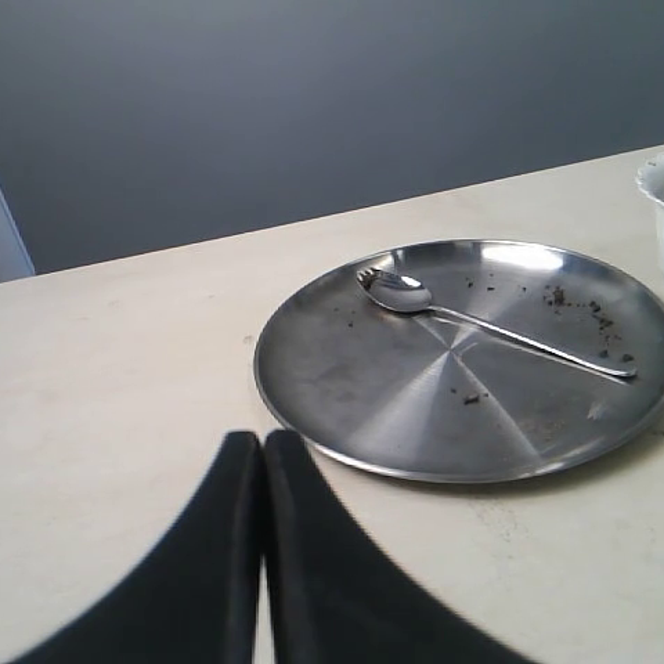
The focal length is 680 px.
Fingertips to the plate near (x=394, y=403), what's the distance? Use millimetres.
327
